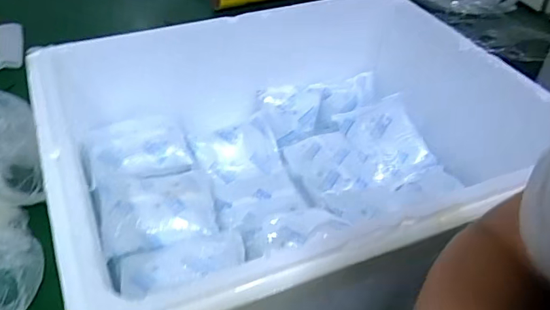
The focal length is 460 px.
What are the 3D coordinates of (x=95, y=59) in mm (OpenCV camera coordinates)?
(-257, -135, 636)

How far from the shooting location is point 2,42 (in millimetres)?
1105

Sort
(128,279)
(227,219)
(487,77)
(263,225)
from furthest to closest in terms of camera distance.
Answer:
(487,77)
(227,219)
(263,225)
(128,279)

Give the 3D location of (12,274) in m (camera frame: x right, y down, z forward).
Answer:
(-0.401, 0.181, 0.664)

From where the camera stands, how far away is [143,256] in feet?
1.766

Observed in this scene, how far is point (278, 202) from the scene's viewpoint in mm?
666

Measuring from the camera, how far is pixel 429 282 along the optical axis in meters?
0.308

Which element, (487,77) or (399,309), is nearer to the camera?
(399,309)

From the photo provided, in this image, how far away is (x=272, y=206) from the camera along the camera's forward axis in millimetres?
659

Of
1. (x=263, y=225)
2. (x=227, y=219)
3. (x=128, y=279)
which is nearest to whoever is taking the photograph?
(x=128, y=279)

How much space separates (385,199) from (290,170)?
146mm

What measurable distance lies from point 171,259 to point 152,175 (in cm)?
15.6

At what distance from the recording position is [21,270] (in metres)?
0.669

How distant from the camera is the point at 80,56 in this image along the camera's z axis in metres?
0.620

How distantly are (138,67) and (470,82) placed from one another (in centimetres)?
49.5

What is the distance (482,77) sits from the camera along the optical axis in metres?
0.704

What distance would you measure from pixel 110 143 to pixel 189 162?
0.116 metres

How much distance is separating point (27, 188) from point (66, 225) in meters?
0.443

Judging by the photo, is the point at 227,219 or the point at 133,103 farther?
the point at 133,103

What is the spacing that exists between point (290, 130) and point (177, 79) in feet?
0.707

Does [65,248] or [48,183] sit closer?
[65,248]

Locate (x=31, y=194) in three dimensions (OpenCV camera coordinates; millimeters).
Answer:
(-425, 70, 762)

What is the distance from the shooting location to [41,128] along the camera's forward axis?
1.580ft
